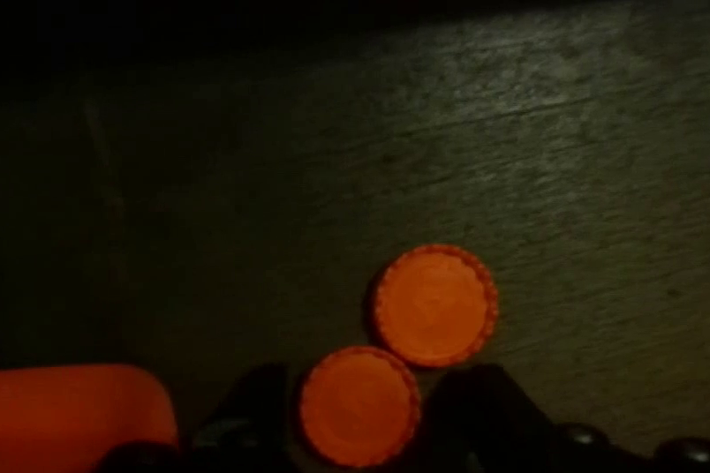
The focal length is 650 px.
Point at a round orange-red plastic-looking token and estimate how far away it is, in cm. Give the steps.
Position in the image: (358, 407)
Endpoints: (299, 406), (419, 406)
Size in pixels = 419 - 299 = 120 px
True size ~ 3.0 cm
Distance = focal length * true size / size in pixels = 650 * 3.0 / 120 = 16.2 cm
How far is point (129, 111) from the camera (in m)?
0.16
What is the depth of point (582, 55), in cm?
16.6
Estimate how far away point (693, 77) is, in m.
0.17
